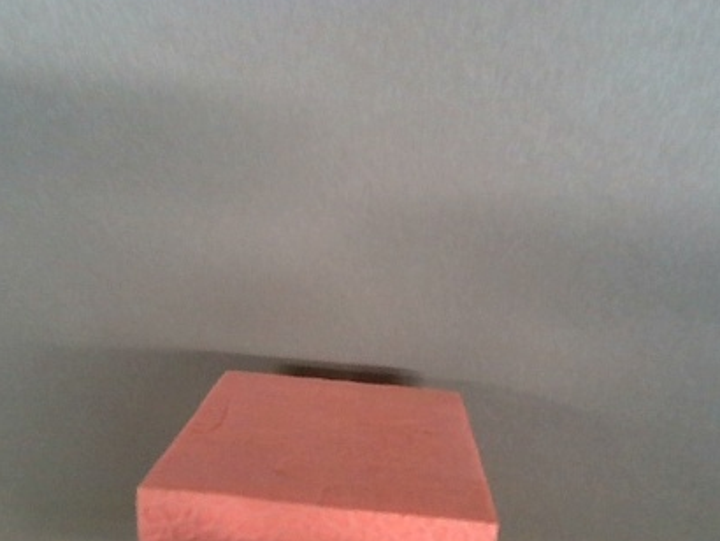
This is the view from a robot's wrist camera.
how far away is the spot at pixel 624,434 from the spot at pixel 648,55
(in cm)
10.1
How much depth separates the spot at pixel 459,462 from the spot at pixel 462,209? (in cm)
4.6
how far apart the spot at pixel 459,462 and the spot at pixel 462,209
(in cm)
7.0
